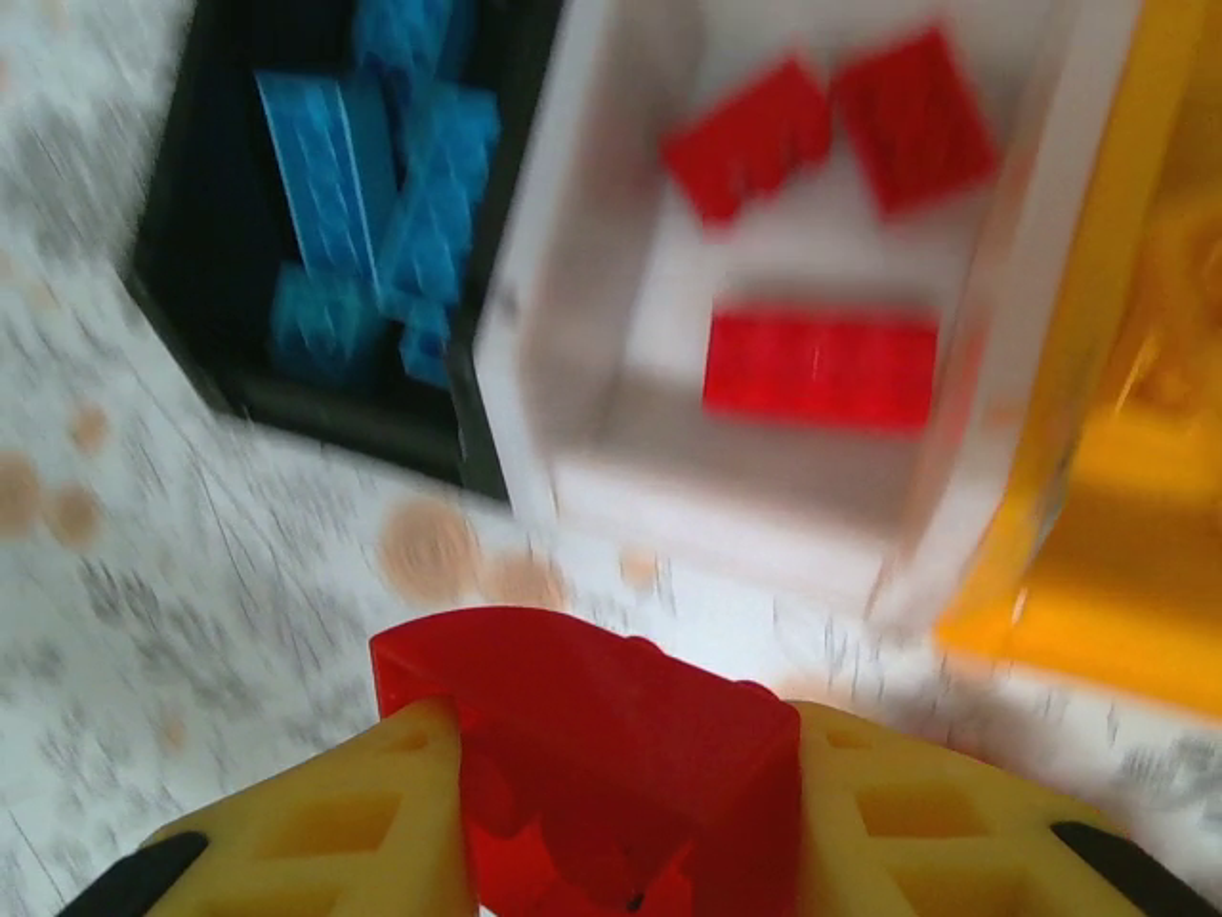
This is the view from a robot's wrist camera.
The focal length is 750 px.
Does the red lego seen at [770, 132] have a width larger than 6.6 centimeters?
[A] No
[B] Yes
[A]
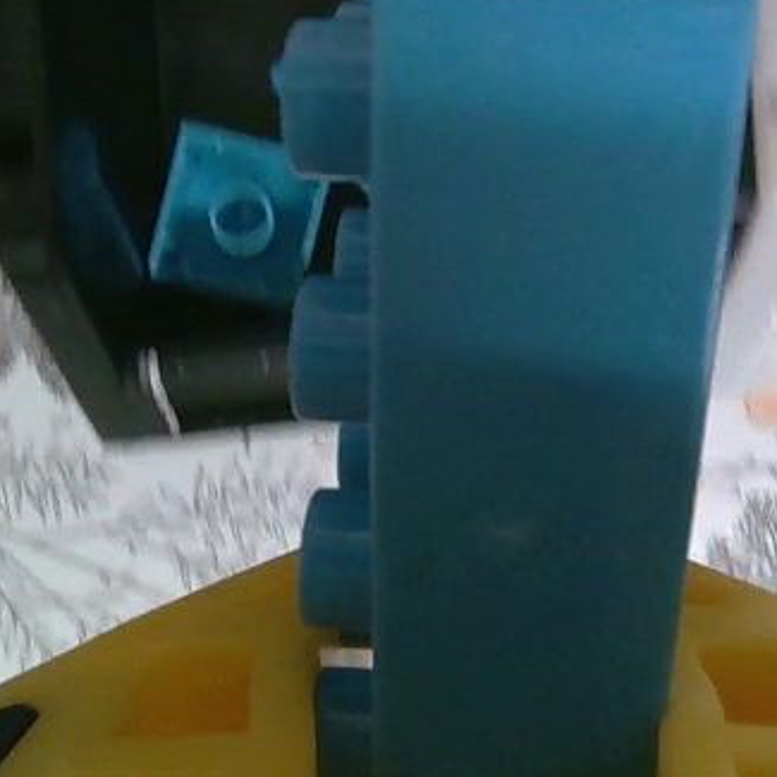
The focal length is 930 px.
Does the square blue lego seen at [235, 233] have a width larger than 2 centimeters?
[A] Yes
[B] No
[A]
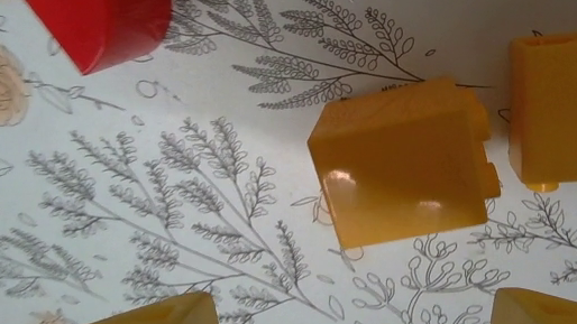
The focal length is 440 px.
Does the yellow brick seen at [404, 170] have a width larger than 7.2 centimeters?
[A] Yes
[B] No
[B]
